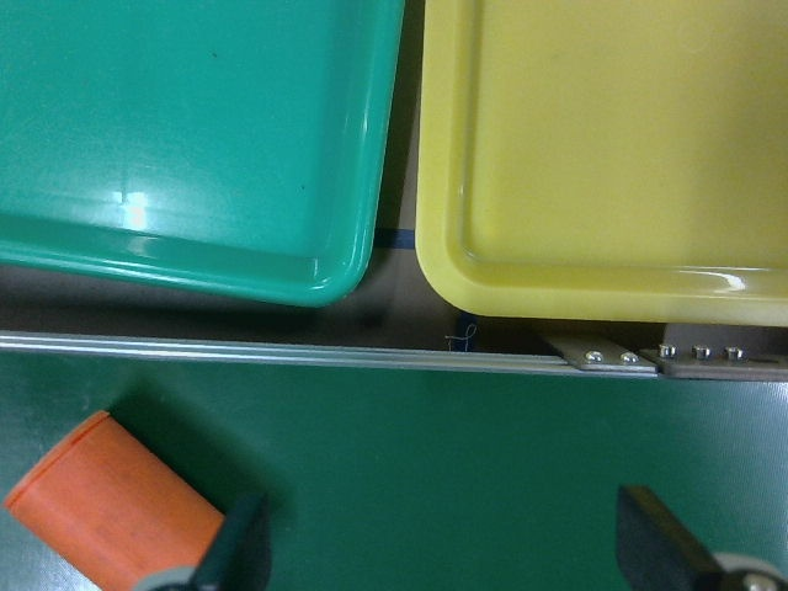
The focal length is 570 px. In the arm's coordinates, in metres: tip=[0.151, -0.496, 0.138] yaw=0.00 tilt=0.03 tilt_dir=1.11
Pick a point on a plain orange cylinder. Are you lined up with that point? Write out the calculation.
Plain orange cylinder: pixel (100, 498)
Where the gripper would land: (424, 423)
Offset right in the image: about -0.123 m
Offset up in the image: about -0.020 m
Image right, in the arm's axes = (cos(yaw), sin(yaw)) = (cos(0.00), sin(0.00)) = (1.000, 0.000)
Image up, in the arm's axes = (-sin(yaw), cos(yaw)) = (0.000, 1.000)
Move = offset right * image right + offset up * image up = -0.123 * (1.000, 0.000) + (-0.020) * (0.000, 1.000) = (-0.123, -0.020) m
Goal = tip + move = (0.151, -0.496) + (-0.123, -0.020) = (0.028, -0.516) m
Distance to move = sqrt((-0.123)^2 + (-0.020)^2) = 0.125 m
Lined up (within 0.02 m)? 0.125 >= 0.02, so no
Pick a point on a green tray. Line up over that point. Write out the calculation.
Green tray: pixel (192, 144)
Where the gripper would land: (424, 423)
Offset right in the image: about -0.107 m
Offset up in the image: about 0.123 m
Image right, in the arm's axes = (cos(yaw), sin(yaw)) = (cos(0.00), sin(0.00)) = (1.000, 0.000)
Image up, in the arm's axes = (-sin(yaw), cos(yaw)) = (0.000, 1.000)
Move = offset right * image right + offset up * image up = -0.107 * (1.000, 0.000) + 0.123 * (0.000, 1.000) = (-0.107, 0.123) m
Goal = tip + move = (0.151, -0.496) + (-0.107, 0.123) = (0.044, -0.373) m
Distance to move = sqrt((-0.107)^2 + 0.123^2) = 0.163 m
Lined up already (within 0.02 m)? 0.163 >= 0.02, so no
